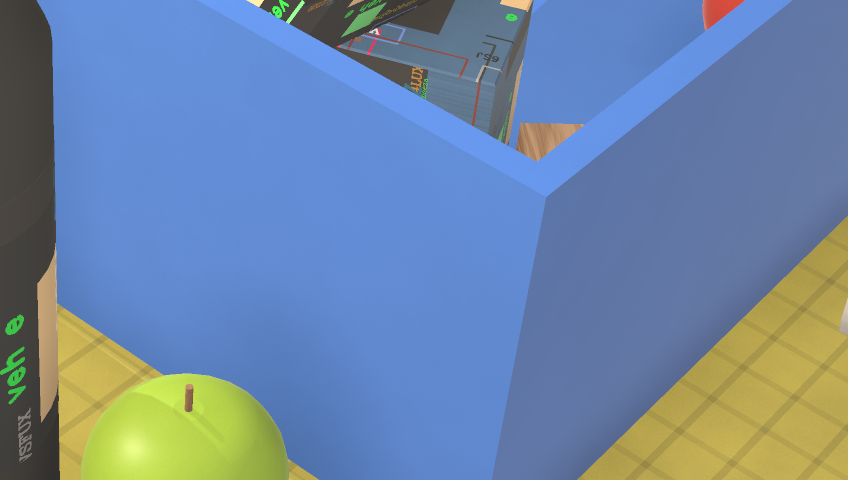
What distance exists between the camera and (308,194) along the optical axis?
62.6 cm

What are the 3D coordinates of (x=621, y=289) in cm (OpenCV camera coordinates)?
(6.5, 1.6, 65.1)

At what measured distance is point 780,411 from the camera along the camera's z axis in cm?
74.9

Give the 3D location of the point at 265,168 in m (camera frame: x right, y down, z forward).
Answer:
(-0.050, -0.023, 0.633)

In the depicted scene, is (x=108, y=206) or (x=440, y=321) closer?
(x=440, y=321)

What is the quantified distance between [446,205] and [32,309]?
0.129 m

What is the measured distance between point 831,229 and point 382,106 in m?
0.309

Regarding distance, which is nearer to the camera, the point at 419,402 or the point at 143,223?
the point at 419,402

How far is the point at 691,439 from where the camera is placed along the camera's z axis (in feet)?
2.405

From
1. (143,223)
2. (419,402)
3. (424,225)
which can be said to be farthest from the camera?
(143,223)

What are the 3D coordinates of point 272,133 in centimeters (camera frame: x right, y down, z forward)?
(-4.7, -3.3, 62.2)

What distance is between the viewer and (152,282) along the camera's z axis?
0.704m

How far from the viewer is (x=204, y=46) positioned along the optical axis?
2.043ft

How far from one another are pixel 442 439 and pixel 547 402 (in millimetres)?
36

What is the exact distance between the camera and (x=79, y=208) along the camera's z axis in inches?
27.97

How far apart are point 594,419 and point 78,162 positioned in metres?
0.201

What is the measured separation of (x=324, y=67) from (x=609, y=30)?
35.0cm

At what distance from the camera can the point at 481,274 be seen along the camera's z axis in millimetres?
593

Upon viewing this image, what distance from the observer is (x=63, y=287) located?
74.3 centimetres

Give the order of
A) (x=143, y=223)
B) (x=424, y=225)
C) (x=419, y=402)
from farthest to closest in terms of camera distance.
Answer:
(x=143, y=223)
(x=419, y=402)
(x=424, y=225)

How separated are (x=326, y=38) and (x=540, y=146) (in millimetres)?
108

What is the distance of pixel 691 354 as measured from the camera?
29.64 inches
